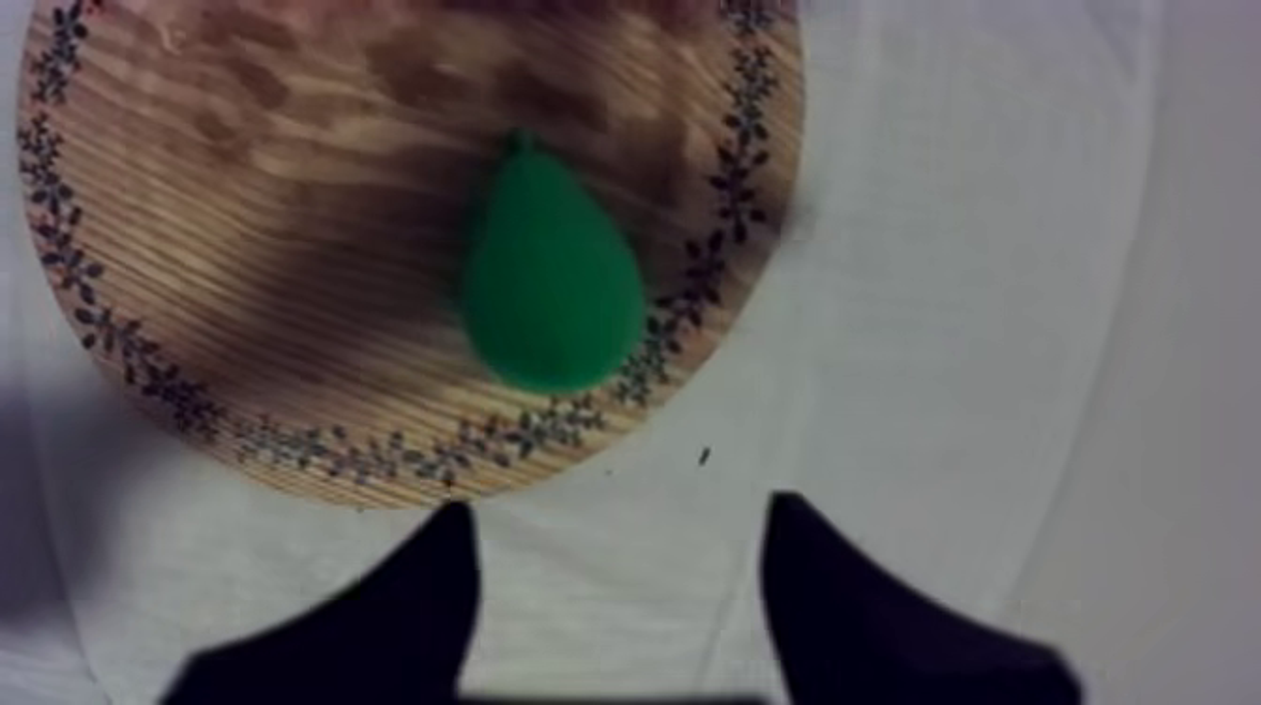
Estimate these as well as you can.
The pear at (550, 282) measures 59 mm across.
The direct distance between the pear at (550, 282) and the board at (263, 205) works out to 114 mm.
